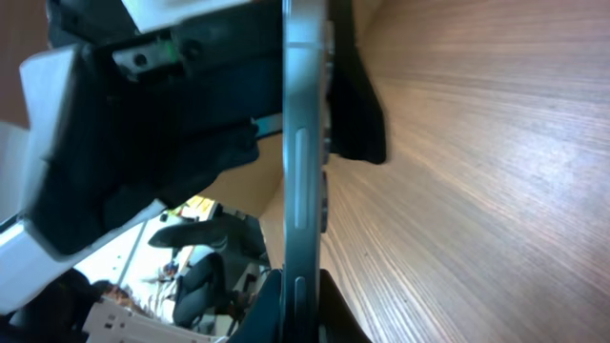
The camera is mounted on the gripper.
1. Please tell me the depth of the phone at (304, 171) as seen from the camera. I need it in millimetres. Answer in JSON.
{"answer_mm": 64}
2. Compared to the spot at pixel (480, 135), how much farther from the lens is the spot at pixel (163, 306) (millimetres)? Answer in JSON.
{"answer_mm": 1900}
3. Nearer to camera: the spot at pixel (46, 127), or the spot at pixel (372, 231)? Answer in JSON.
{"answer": "spot at pixel (46, 127)"}
